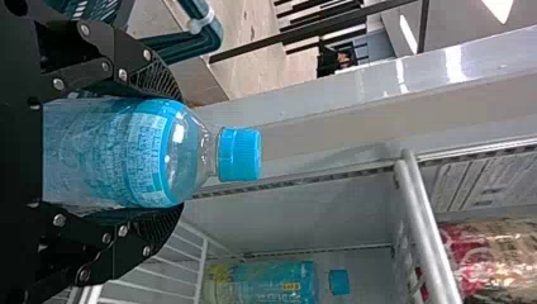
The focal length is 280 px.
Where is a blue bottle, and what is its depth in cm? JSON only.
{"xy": [134, 152], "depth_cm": 13.7}
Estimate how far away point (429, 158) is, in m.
0.246
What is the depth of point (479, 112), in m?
0.199
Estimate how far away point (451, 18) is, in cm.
333.8
